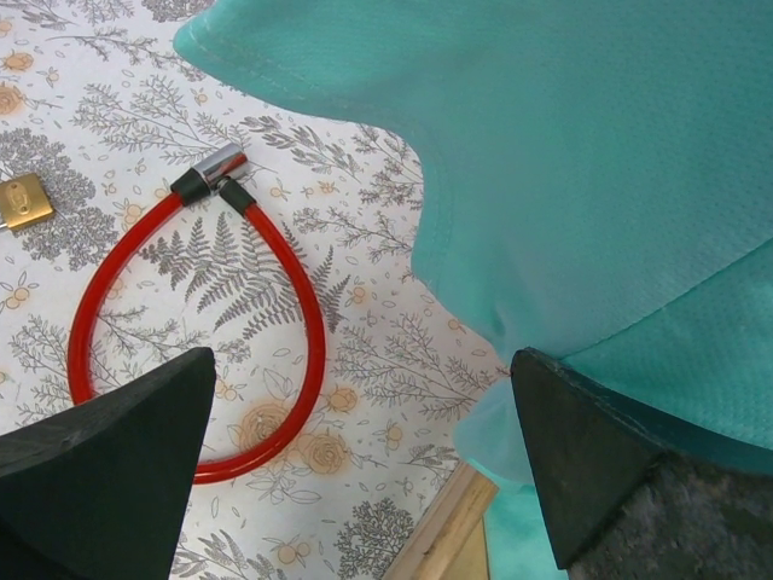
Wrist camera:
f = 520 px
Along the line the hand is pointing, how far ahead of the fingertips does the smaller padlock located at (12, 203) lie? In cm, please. about 20.3 cm
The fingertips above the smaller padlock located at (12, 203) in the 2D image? no
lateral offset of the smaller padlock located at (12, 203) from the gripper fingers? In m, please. 0.250 m to the left
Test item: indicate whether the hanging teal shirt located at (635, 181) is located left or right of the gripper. right
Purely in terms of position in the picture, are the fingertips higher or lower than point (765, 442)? higher
